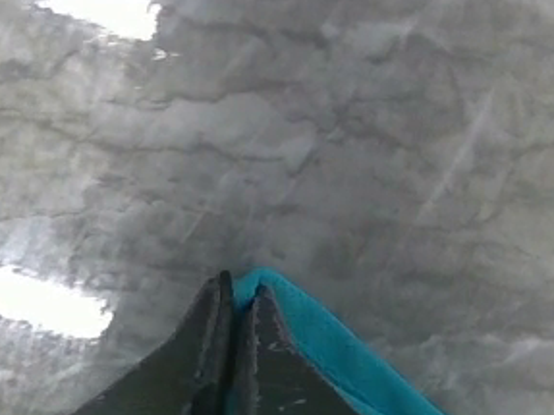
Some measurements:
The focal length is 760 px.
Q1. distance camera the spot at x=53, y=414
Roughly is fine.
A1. 16 cm

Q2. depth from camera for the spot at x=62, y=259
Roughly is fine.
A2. 15 cm

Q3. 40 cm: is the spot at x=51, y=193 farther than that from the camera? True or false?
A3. false

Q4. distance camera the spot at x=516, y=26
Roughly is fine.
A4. 14 cm

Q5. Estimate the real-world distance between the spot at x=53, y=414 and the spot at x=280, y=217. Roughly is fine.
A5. 6 cm

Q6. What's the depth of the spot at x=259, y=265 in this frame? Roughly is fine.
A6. 15 cm

